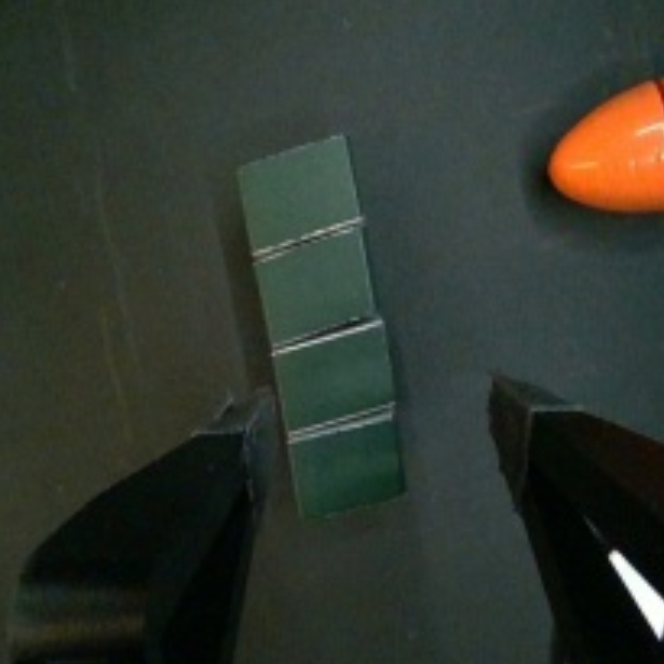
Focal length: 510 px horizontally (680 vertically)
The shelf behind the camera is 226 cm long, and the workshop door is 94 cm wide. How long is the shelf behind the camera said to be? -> The shelf behind the camera is said to be 226 cm long.
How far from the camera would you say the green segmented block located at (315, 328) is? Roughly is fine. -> 17 cm
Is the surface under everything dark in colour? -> Yes, the surface is dark.
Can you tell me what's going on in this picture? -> Two black gripper fingers reach over a dark surface where a row of green square segments lies, with a shiny rounded orange object partly in view at the right.
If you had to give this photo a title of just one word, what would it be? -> Gripper
